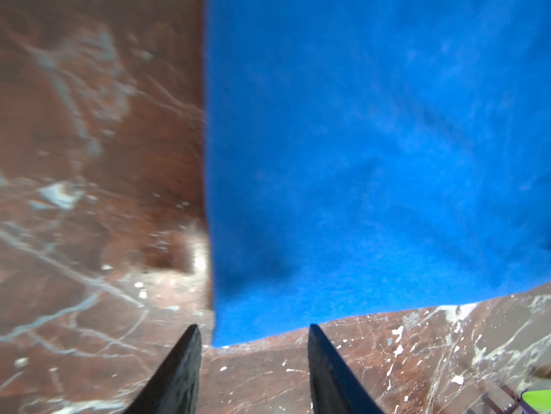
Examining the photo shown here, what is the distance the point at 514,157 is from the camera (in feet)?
0.437

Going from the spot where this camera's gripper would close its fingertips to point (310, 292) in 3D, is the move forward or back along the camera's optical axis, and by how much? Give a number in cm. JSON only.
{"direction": "forward", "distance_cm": 4.4}

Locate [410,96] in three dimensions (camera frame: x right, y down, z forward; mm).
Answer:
(54, -42, 100)

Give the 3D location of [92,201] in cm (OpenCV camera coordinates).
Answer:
(-7.1, -0.2, 8.3)

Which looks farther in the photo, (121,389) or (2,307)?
(121,389)

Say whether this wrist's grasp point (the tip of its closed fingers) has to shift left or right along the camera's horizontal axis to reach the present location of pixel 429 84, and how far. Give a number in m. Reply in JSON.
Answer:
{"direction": "right", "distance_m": 0.072}

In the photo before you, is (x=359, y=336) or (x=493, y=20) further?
(x=359, y=336)

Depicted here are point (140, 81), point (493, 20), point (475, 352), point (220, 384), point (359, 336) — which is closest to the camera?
point (140, 81)

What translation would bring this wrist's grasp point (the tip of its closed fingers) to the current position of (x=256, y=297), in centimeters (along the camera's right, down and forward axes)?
(-0.1, -0.5, 3.1)

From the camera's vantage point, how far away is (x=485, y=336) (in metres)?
0.256

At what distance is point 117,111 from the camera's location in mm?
77

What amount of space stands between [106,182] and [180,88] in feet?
0.144

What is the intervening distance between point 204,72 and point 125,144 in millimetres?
38

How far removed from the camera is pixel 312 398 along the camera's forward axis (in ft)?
0.298

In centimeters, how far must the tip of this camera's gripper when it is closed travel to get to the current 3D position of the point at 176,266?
4.6

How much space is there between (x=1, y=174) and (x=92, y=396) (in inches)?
4.46

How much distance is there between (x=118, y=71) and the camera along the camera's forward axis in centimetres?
7.3

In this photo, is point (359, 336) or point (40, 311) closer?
point (40, 311)

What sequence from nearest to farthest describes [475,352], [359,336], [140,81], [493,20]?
[140,81] → [493,20] → [359,336] → [475,352]

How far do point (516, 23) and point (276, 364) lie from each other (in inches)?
7.96

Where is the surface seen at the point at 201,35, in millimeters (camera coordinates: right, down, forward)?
(-26, -56, 79)

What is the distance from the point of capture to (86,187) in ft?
0.266

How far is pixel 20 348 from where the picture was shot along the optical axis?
92mm

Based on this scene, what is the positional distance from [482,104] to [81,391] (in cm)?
23.3

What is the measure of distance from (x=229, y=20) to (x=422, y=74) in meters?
0.078

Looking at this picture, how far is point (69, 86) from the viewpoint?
2.74 inches

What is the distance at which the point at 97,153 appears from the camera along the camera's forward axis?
0.079 metres
